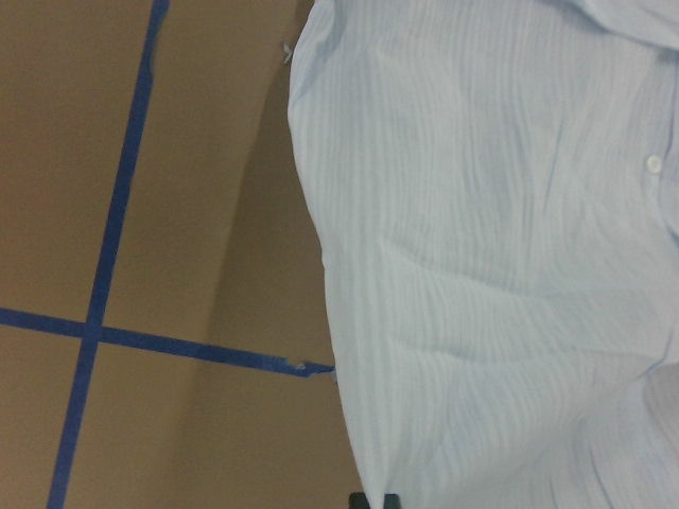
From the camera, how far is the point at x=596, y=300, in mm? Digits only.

317

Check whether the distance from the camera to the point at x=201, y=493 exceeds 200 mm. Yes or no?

yes

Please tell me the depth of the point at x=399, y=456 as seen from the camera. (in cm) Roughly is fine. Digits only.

18

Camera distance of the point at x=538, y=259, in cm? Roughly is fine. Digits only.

31

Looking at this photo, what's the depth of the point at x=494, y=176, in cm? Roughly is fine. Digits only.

31

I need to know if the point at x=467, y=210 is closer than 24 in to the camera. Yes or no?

yes

